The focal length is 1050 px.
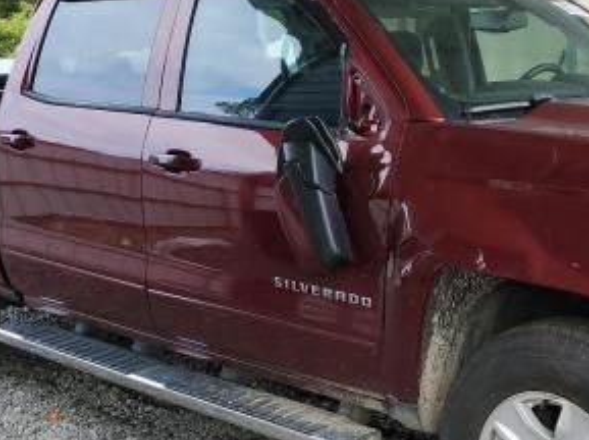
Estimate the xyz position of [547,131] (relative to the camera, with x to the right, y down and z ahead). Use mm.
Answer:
(715, -253, 2940)

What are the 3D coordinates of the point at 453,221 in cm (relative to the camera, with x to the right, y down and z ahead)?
(46, 0, 302)

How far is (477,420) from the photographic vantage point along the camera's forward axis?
119 inches

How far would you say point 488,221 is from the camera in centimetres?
293

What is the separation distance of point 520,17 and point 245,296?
1.51 meters

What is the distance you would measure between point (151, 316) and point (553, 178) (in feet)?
6.36

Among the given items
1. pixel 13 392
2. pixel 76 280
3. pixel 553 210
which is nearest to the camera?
pixel 553 210

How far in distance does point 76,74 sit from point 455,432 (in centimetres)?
237

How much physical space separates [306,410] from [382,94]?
1142 millimetres

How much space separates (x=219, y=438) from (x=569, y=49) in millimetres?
2180

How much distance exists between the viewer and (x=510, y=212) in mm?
2879

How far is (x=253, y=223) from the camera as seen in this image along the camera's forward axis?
3.59 metres

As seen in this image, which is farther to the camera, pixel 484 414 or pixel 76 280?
pixel 76 280

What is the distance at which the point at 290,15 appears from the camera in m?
3.68

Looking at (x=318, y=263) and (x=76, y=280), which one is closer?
(x=318, y=263)

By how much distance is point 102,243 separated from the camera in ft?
14.1

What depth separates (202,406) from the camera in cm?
381

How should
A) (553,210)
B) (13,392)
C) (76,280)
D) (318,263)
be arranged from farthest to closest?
(13,392) → (76,280) → (318,263) → (553,210)

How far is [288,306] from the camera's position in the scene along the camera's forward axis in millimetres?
3574

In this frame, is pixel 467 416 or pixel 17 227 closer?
pixel 467 416

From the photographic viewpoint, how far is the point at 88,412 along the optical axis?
197 inches

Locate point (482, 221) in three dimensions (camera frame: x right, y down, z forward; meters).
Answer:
(0.53, 0.00, 2.95)

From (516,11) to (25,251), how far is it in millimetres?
2335
